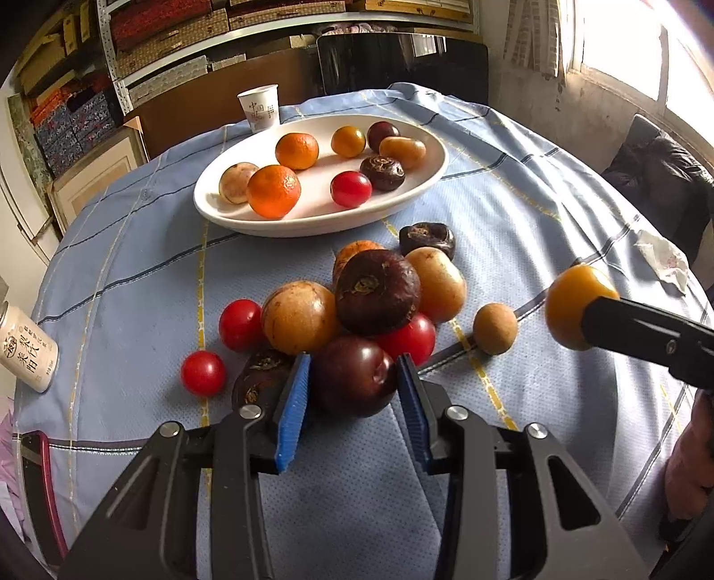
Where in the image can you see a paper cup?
(260, 106)

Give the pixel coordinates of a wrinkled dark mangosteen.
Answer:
(377, 292)

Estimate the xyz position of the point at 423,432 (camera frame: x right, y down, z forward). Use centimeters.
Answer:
(2.1, 4.1, 7.2)

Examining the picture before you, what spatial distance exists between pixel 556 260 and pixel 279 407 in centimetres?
22.5

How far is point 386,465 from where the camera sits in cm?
11.1

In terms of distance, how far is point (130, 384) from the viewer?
0.468ft

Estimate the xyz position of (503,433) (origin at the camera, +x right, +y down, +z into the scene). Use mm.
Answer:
(48, 45, 70)

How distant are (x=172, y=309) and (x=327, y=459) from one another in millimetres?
159

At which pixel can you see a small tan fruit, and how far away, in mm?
(495,327), 132 mm

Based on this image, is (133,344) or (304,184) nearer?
(133,344)

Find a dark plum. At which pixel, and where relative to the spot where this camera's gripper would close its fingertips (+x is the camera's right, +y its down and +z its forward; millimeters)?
(355, 377), offset (1, -5, -34)

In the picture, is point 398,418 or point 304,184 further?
point 304,184

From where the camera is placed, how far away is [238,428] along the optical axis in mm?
69

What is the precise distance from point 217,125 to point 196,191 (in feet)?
3.63

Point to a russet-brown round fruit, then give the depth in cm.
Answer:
[299, 316], 12.5 cm

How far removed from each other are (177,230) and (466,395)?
300mm

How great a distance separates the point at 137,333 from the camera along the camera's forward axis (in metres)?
0.17

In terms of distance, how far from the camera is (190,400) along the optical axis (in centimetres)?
13.7

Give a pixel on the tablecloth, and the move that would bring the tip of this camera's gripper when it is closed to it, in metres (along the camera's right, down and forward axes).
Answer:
(134, 286), offset (-0.209, -0.042, 0.071)

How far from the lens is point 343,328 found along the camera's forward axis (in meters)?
0.13

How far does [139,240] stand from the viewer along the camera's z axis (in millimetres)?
247

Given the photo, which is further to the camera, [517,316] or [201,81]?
[201,81]

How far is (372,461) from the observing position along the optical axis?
113mm
